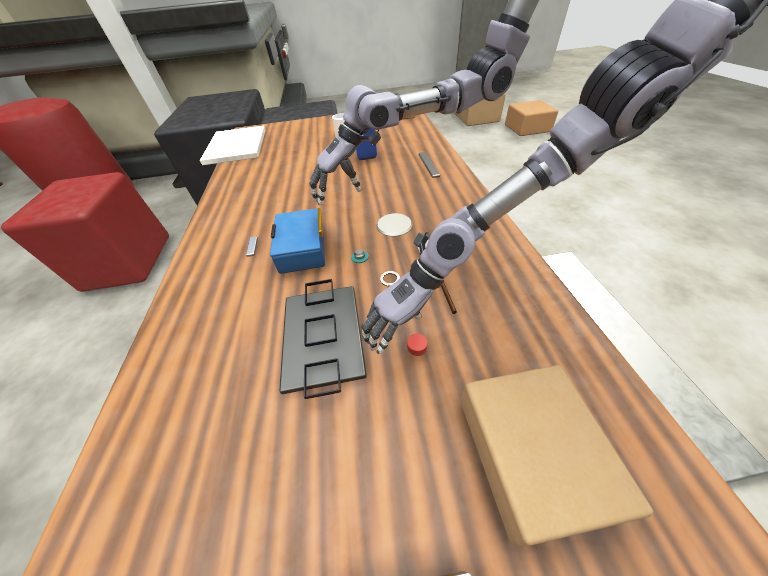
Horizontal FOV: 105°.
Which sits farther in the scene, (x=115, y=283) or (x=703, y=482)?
(x=115, y=283)

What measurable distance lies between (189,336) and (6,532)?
1323mm

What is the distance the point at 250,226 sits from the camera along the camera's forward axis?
101.5cm

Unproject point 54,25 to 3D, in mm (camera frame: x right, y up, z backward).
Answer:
(-2351, 1873, -2096)

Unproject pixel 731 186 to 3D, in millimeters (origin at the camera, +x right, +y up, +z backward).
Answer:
(2750, 803, -2325)

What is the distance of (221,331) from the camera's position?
721 mm

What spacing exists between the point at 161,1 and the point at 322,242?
5.131m

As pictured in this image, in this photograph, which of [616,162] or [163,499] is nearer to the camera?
[163,499]

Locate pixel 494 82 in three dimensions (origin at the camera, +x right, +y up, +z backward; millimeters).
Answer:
(258, 481, -687)

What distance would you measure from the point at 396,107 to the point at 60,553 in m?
0.988

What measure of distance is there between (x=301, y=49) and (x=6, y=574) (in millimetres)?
5469

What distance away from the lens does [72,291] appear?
200.0cm

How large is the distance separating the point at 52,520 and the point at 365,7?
5517 millimetres

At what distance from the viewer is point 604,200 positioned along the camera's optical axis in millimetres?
2309

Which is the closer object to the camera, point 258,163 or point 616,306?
point 258,163

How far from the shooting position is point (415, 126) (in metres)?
1.530

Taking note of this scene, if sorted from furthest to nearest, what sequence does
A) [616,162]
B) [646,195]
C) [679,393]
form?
[616,162] → [646,195] → [679,393]

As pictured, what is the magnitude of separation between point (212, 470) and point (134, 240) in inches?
81.49

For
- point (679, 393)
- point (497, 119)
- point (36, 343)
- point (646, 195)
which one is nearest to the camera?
point (679, 393)

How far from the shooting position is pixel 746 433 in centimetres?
118.1

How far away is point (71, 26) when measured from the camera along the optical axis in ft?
6.935

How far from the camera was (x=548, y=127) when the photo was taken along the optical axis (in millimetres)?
3173

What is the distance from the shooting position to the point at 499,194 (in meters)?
0.496
